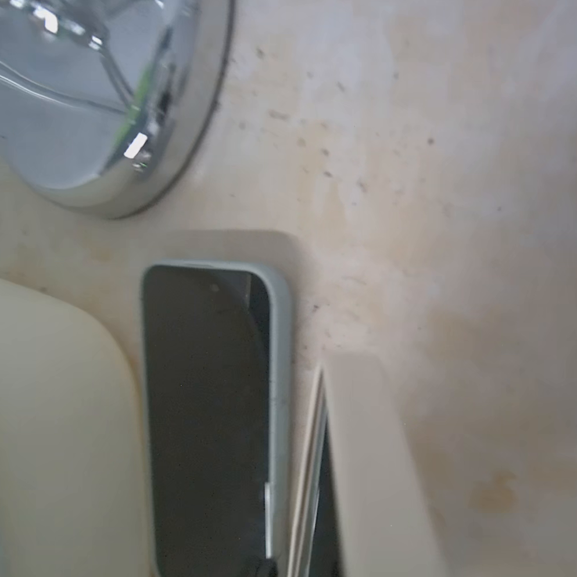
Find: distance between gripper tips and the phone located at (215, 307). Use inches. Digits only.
3.8

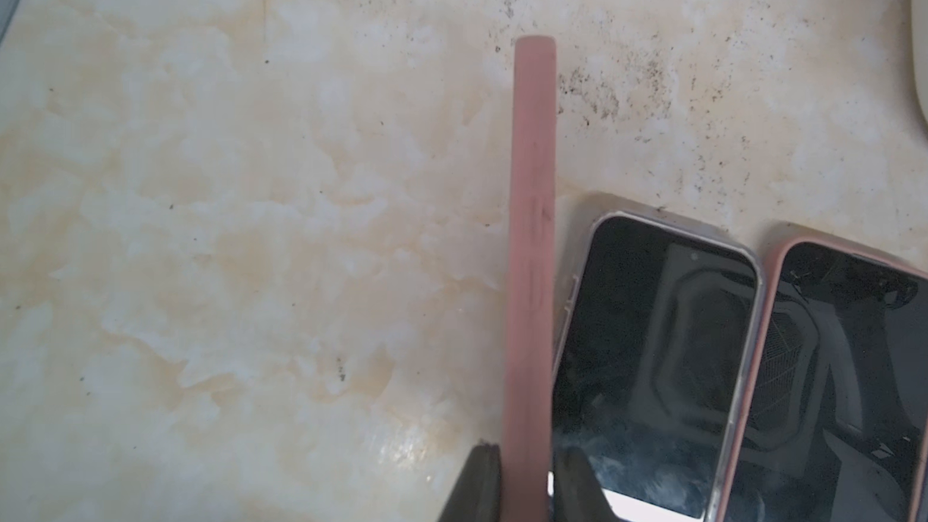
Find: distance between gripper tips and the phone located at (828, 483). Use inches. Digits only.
5.6

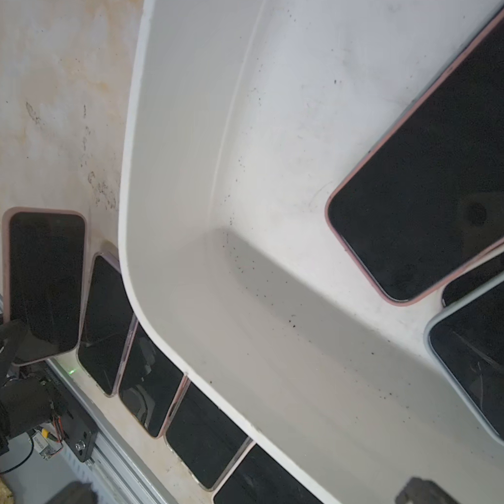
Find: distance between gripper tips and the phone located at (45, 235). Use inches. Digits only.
11.7

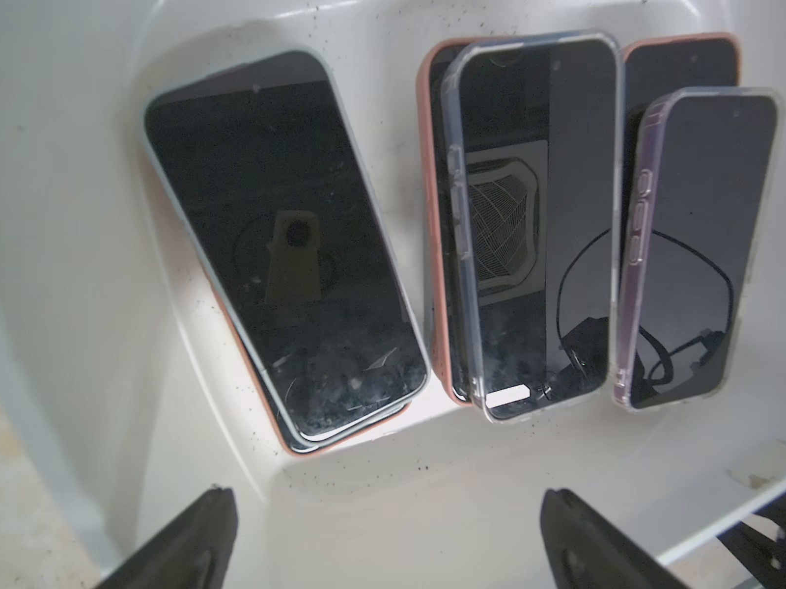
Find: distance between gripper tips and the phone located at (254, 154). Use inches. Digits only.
4.6

